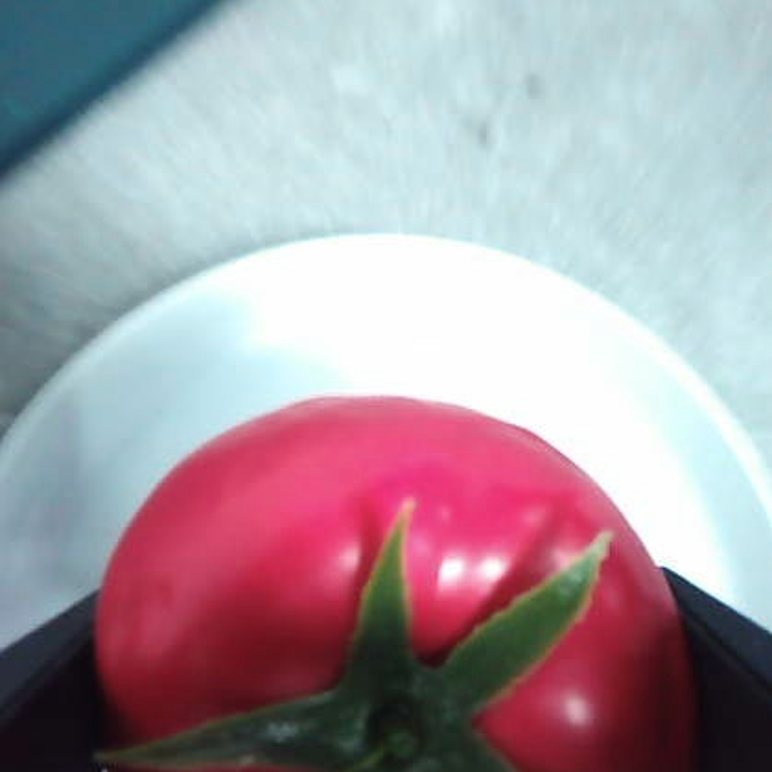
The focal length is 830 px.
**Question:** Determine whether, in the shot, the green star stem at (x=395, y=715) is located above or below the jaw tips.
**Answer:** Below

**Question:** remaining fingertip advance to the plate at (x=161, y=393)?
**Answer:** 7.7 cm

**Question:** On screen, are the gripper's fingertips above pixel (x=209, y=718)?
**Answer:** Yes

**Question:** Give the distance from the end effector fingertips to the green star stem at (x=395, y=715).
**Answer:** 2.9 cm

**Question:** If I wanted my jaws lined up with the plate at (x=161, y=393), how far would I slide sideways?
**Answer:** Left by 5.6 cm

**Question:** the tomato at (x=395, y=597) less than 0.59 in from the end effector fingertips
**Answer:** No

